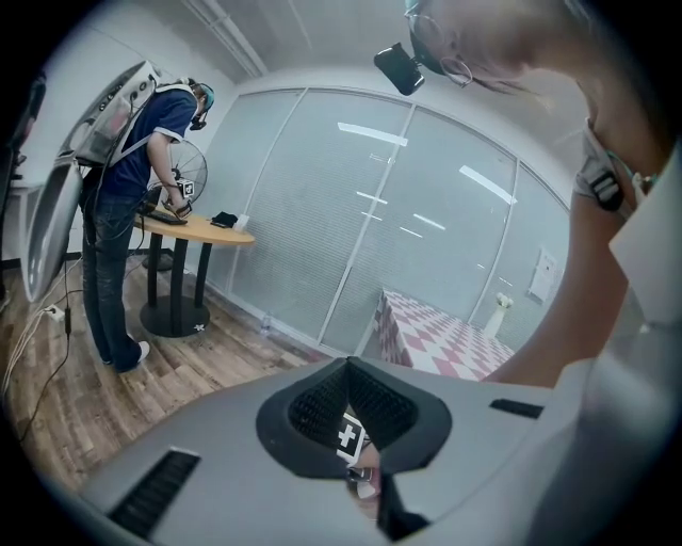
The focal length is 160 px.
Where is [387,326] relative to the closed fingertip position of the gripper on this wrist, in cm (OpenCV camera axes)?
(16.9, 15.2, 51.1)

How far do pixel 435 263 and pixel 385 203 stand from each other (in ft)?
1.915

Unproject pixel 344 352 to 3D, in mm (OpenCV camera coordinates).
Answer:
(11, 655, 1302)

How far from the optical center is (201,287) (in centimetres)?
109.5

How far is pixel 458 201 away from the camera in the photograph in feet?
3.314

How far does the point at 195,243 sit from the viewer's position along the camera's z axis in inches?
58.70

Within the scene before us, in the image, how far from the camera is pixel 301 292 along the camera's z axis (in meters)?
1.308

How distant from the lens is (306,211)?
1220 mm

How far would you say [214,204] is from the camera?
4.522 ft

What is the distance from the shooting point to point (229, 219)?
1.115 metres

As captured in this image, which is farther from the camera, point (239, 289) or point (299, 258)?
point (239, 289)

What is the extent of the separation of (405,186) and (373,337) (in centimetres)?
119.8

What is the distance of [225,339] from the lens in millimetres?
1001

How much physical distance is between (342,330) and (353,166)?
4.293 feet

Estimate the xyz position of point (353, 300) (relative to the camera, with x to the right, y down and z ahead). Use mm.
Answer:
(76, 188, 1236)

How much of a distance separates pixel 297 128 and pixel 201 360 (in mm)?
1977

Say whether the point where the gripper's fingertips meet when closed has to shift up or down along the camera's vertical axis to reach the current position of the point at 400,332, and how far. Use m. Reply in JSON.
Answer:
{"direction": "down", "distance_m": 0.110}

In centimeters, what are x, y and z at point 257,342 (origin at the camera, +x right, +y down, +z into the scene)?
(-68.0, 52.9, 113.3)

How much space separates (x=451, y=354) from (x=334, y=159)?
4.719 ft

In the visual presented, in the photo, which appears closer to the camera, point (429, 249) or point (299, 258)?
point (429, 249)

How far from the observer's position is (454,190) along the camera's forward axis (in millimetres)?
1005

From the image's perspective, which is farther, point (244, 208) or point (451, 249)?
point (244, 208)

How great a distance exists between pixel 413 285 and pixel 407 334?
2.585ft

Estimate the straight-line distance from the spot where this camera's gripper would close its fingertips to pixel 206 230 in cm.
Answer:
102.6

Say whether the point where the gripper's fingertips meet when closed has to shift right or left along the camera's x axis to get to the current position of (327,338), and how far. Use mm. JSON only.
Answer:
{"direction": "left", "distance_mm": 141}
